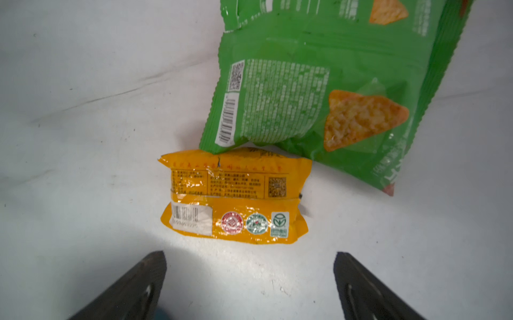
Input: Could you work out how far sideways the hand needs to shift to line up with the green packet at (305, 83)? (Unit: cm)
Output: Right 2.7 cm.
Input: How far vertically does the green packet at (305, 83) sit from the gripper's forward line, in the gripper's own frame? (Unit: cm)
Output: Up 7.9 cm.
